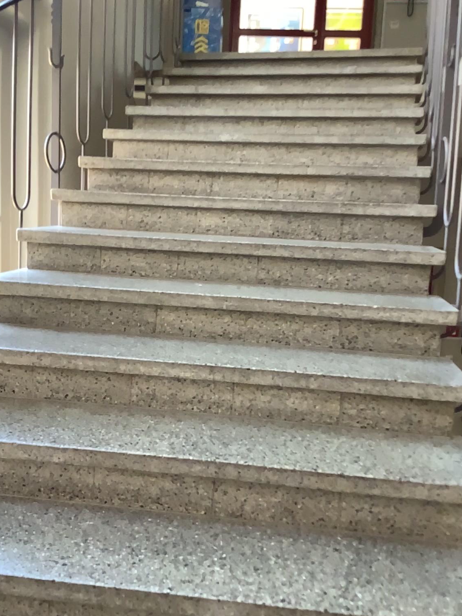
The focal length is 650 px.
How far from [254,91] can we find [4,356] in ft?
8.15

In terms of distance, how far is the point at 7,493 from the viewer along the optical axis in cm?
166

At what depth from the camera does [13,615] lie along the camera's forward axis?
138cm

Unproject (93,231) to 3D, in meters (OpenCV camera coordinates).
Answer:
(-0.54, -0.30, 2.50)

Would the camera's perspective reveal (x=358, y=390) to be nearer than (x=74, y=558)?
No

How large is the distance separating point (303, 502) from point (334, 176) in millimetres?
1688

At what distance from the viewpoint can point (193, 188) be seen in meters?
2.91

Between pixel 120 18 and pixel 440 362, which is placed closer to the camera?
pixel 440 362

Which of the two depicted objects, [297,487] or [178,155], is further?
[178,155]

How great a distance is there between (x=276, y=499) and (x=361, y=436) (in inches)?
13.6

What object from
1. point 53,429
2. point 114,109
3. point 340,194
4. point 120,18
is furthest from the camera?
point 114,109

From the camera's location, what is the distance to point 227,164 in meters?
3.09

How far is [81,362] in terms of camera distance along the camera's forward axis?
6.29ft

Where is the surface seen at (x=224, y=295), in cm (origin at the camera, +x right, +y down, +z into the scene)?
(-2, -4, 220)

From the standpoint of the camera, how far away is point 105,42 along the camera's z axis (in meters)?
3.42

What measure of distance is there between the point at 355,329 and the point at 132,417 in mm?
775

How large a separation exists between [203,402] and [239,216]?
1.06 m

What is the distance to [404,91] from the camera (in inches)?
139

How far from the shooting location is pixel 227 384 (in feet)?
6.13

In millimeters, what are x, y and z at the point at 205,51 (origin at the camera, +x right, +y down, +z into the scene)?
(-181, -1856, 4623)

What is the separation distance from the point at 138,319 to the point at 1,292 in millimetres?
497

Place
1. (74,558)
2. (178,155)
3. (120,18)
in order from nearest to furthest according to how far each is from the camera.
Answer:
(74,558) → (178,155) → (120,18)

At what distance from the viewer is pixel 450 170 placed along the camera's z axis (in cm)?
228
